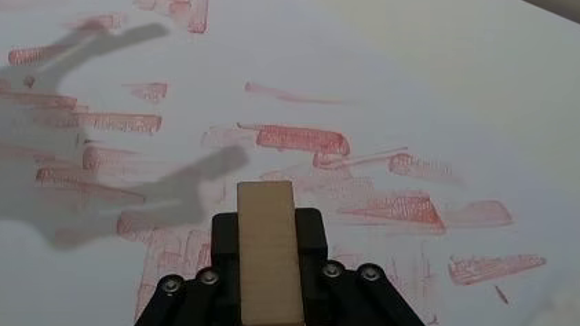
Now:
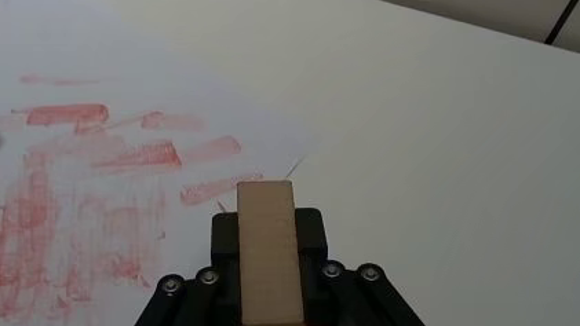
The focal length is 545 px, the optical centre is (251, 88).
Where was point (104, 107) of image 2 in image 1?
[342, 138]
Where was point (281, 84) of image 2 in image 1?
[547, 141]
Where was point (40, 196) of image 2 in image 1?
hidden
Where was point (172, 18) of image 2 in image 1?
[408, 38]
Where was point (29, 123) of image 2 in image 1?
[259, 143]
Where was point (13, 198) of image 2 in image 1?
hidden
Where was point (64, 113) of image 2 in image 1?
[298, 137]
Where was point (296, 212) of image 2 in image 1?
on the gripper
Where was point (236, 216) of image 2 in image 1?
on the gripper
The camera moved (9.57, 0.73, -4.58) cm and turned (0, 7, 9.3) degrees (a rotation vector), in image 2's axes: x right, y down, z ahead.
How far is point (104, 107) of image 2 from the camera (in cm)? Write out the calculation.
In image 1: (342, 138)
Lens distortion: small
Without the rotation = (342, 138) rotated by (0, -7, -9.3) degrees = (282, 128)
Parallax in x = 282 - 104 = 178 px
Pixels from centre = 282 - 251 = 31 px
Depth = (focal length · move right - pixels from centre · move ahead) / parallax = (545 · 9.57 - 31 · (-4.58)) / 178 = (5215.65 - (-141.98)) / 178 = 5357.63 / 178 = 30.1 cm
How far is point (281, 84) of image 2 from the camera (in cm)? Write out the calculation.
In image 1: (547, 141)
Lens distortion: small
Without the rotation = (547, 141) rotated by (0, -7, -9.3) degrees = (470, 97)
Parallax in x = 470 - 281 = 189 px
Pixels from centre = 470 - 251 = 219 px
Depth = (focal length · move right - pixels from centre · move ahead) / parallax = (545 · 9.57 - 219 · (-4.58)) / 189 = (5215.65 - (-1003.02)) / 189 = 6218.67 / 189 = 32.9 cm
